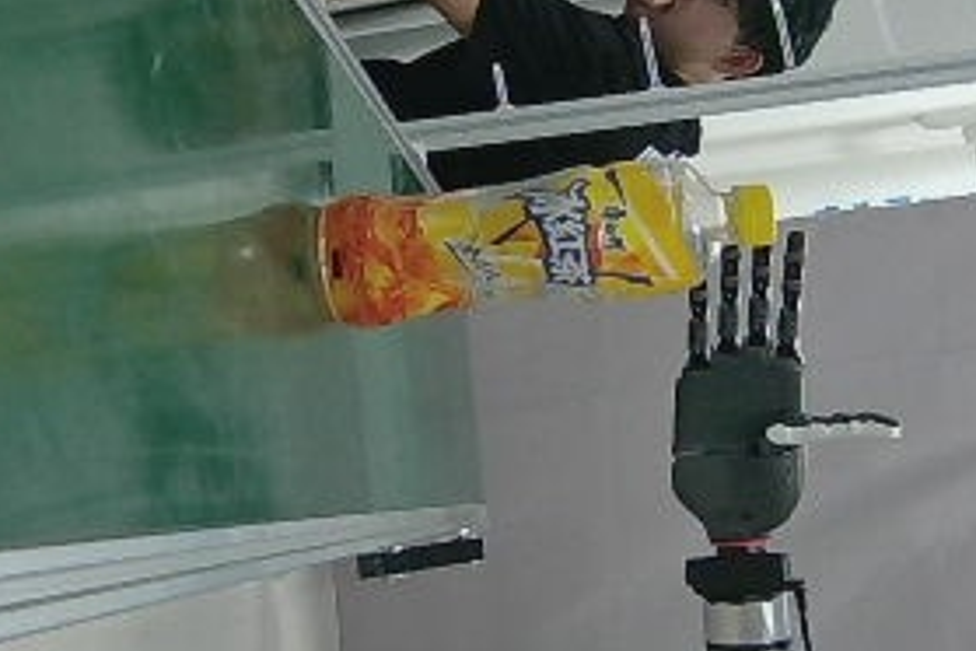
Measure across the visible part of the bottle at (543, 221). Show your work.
Physical size ≈ 6.1 cm
Opposite edges: (537, 178), (554, 296)
Size in the image = √((554 - 537)² + (296 - 178)²) = 119 px
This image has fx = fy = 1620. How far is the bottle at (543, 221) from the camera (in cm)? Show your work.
Depth = focal length · physical size / size in the image = 1620 · 6.1 / 119 = 83.0 cm
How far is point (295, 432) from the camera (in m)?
0.666
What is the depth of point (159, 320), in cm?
47.2
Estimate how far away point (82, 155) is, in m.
0.420
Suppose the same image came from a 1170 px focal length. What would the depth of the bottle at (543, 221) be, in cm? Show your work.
Depth = focal length · physical size / size in the image = 1170 · 6.1 / 119 = 60.0 cm
